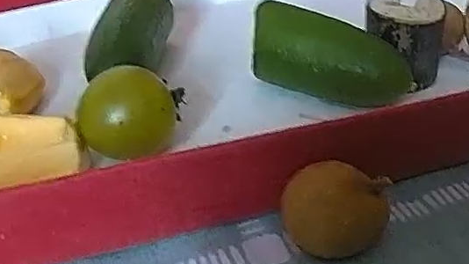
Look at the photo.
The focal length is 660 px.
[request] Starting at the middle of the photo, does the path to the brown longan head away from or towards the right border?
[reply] towards
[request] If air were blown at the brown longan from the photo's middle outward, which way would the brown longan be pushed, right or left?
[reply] right
